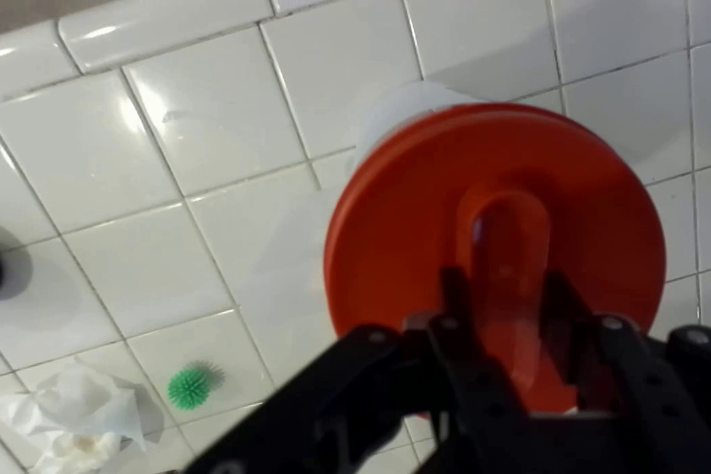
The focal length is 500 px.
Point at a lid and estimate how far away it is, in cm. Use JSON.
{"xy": [492, 191], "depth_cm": 15.2}
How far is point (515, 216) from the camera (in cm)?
15.1
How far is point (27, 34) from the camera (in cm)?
36.9
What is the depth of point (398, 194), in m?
0.16
